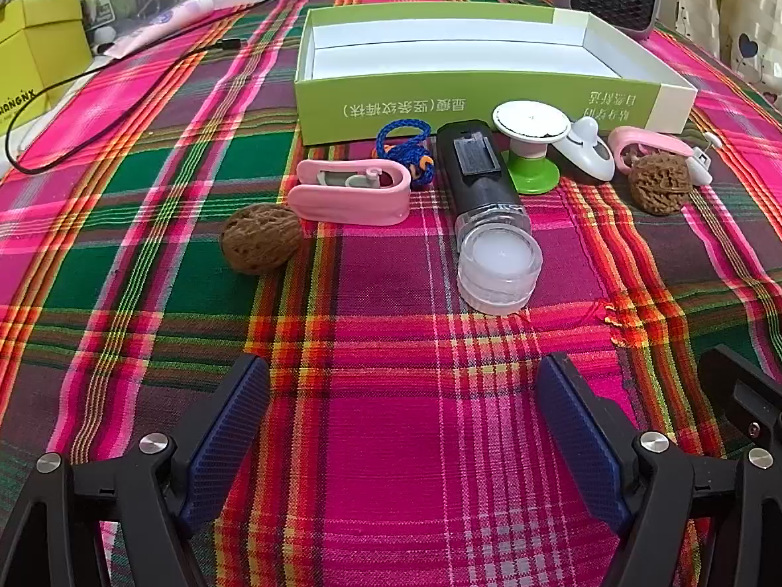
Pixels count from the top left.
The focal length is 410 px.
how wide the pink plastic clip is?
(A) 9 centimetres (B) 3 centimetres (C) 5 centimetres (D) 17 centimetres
(B)
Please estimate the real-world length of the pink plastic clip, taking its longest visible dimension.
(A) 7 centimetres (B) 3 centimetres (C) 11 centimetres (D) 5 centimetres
(D)
